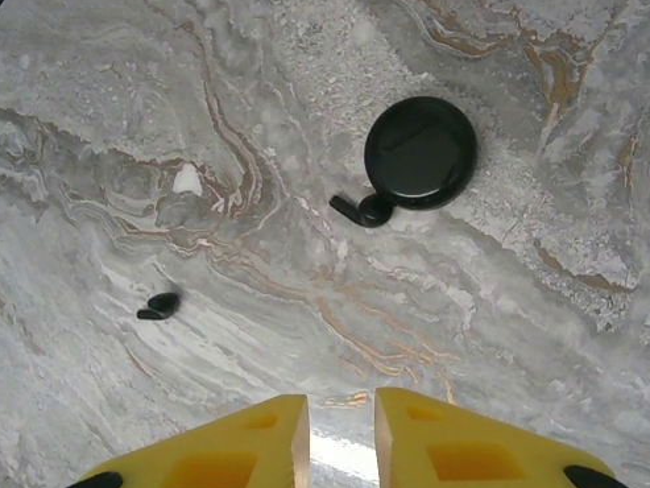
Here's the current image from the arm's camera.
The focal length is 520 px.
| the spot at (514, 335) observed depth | 21.4 centimeters. |
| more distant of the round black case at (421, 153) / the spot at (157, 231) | The spot at (157, 231). |
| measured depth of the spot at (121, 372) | 31.6 centimeters. |
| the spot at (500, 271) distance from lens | 21.7 centimeters. |
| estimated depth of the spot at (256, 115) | 27.4 centimeters. |
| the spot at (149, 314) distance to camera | 29.8 centimeters. |
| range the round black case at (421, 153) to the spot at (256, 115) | 10.2 centimeters. |
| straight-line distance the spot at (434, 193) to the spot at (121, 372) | 22.1 centimeters. |
